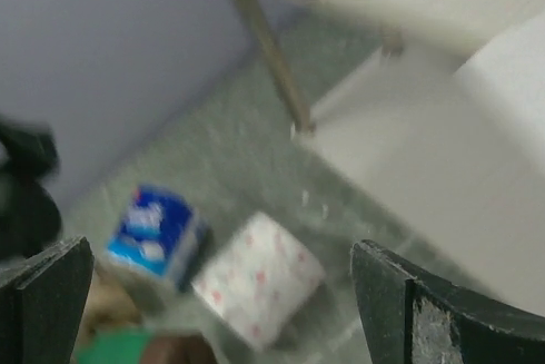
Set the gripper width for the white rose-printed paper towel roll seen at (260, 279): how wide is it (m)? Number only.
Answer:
0.117
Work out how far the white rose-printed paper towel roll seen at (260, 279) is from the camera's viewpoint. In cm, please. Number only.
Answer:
47.1
